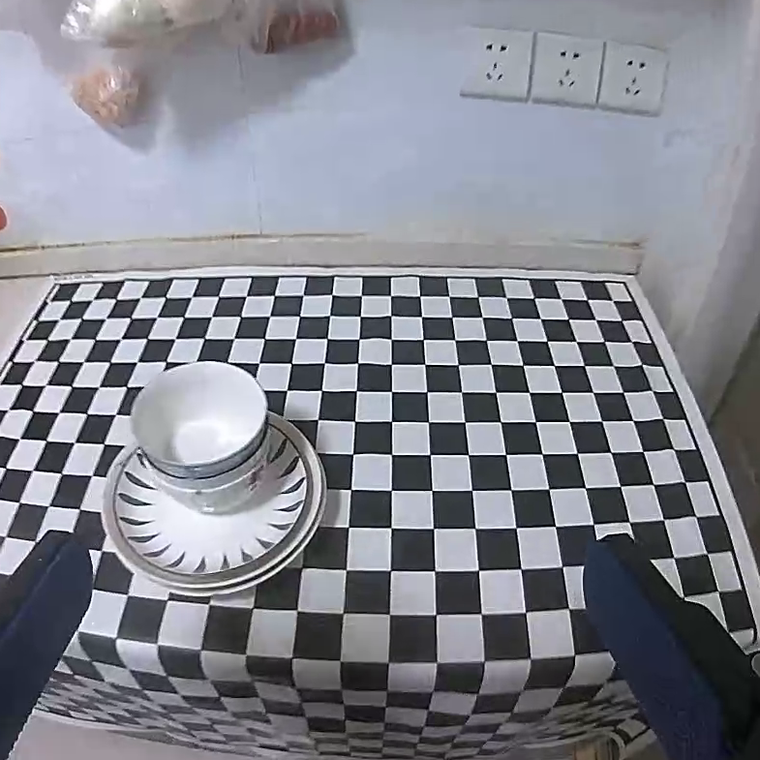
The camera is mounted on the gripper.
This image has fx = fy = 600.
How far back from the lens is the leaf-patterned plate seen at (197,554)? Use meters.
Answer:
That's 0.45 meters.
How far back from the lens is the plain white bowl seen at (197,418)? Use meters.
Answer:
That's 0.44 meters.
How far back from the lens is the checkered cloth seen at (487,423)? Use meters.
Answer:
That's 0.56 meters.
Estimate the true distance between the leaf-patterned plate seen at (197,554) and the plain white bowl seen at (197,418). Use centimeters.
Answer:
Looks like 11 centimeters.
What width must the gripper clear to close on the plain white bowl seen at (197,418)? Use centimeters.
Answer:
Around 10 centimeters, I'd say.
